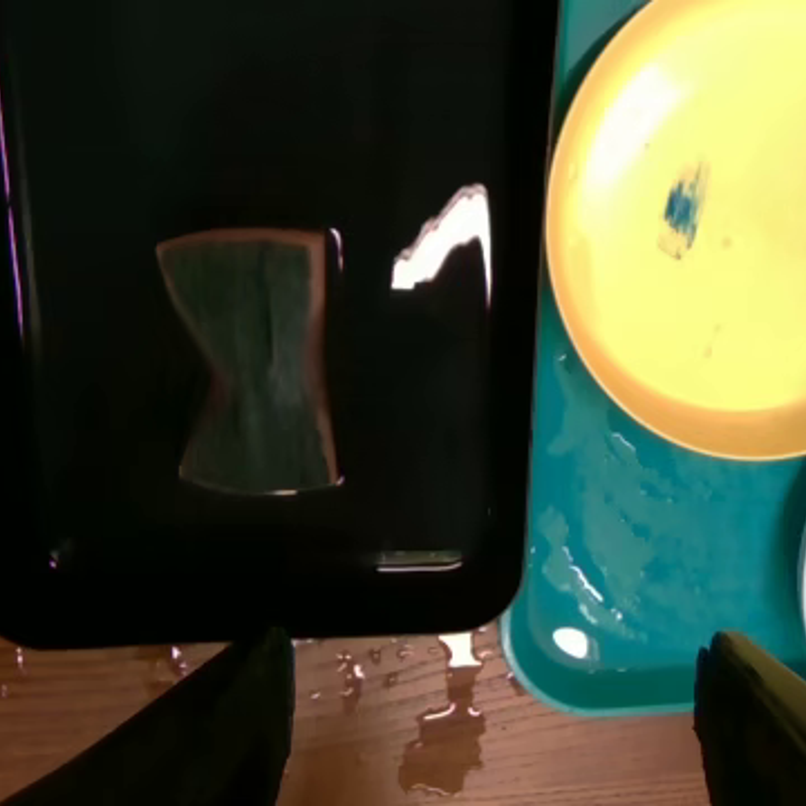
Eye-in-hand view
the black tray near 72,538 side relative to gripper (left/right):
left
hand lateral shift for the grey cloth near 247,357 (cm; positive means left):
8.5
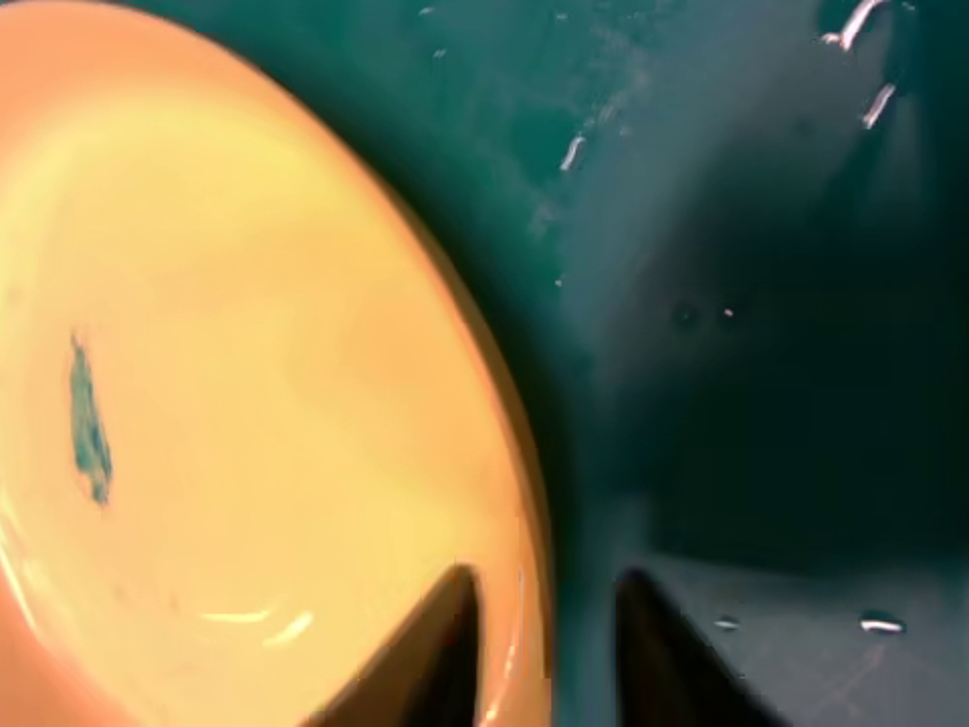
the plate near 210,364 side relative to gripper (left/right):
left
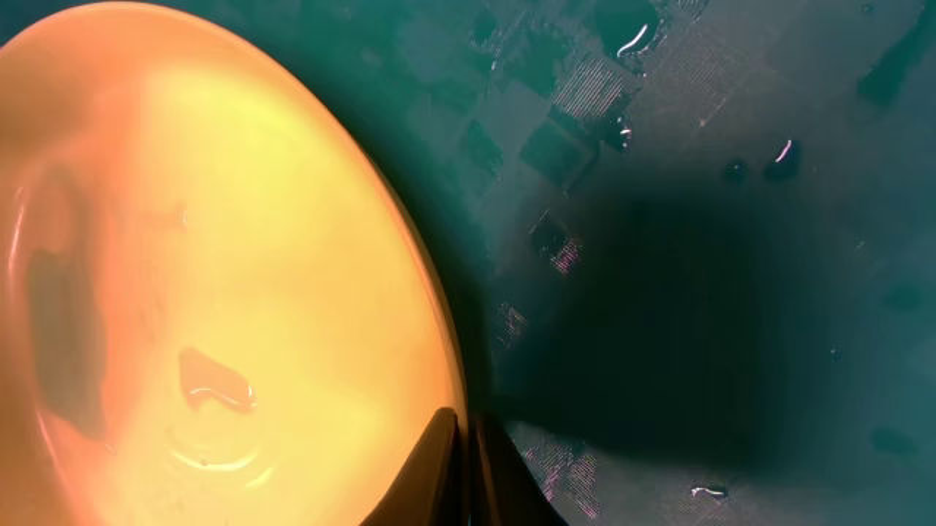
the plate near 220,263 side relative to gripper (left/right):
left
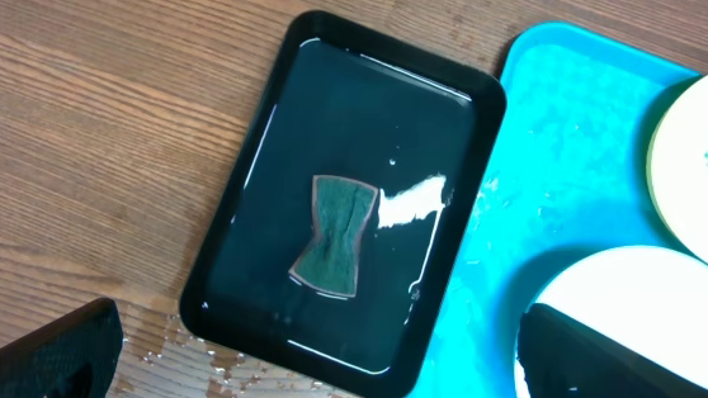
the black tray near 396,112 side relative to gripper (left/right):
right
